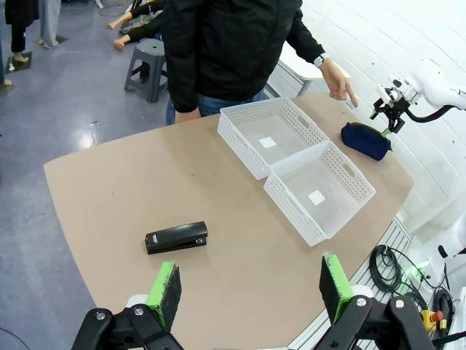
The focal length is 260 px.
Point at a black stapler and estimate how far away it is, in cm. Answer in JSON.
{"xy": [176, 238], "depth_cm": 46.4}
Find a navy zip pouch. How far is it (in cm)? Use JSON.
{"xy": [365, 141], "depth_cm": 88.8}
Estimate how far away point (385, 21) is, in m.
1.403
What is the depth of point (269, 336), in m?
0.455
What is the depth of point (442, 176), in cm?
155.8
